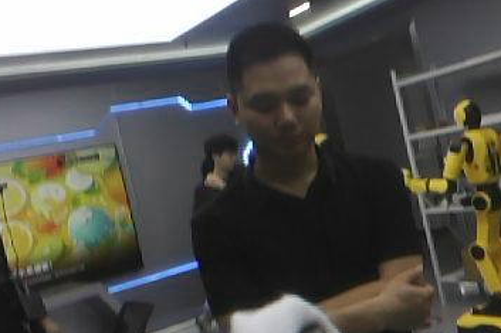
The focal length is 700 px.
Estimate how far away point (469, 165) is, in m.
4.42
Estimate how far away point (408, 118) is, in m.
5.69
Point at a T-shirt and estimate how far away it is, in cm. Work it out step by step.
Pixel: (267, 244)
Endpoints: (199, 265), (407, 194)
Span in the image = sqrt((407 - 199)^2 + (265 - 194)^2) = 220 px
Real span: about 39.0 cm
Distance from the camera = focal length * real span / span in the image = 700 * 39.0 / 220 = 124.1 cm
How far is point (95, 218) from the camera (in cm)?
553.2
